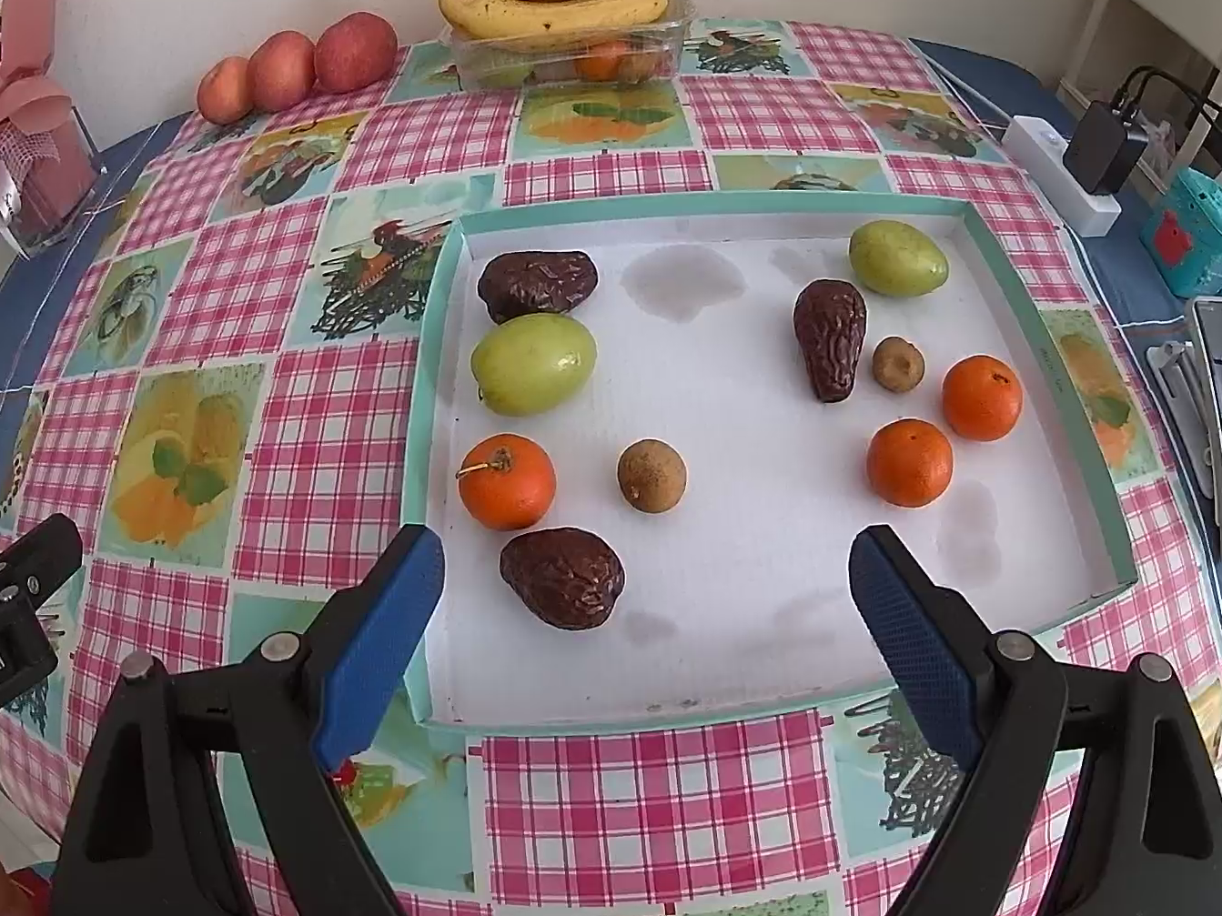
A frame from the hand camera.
[request] Which is horizontally closer to the image's left edge, the dark wrinkled fruit at pixel 829,318 or the green pear-like fruit at pixel 531,359?
[reply] the green pear-like fruit
[request] If a laser pointer held at the green pear-like fruit at pixel 531,359 put its dot on the green mango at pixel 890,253, in which direction across the image was it shining, right or left?
[reply] right
[request] Which way should the camera turn, right or left, for the green mango to leave the frame before whatever is at the centre of the current view does?
[reply] left
[request] If your backpack had only a little room left, which would be easier to squeeze in: the tray at pixel 733,619 or the green mango?
[reply] the green mango
[request] Is the dark wrinkled fruit at pixel 829,318 lost if only the right half of the frame is kept?
[reply] no
[request] Compared with the tray at pixel 733,619, is the green mango the object that calls for a wider grip from the robot hand?
[reply] no
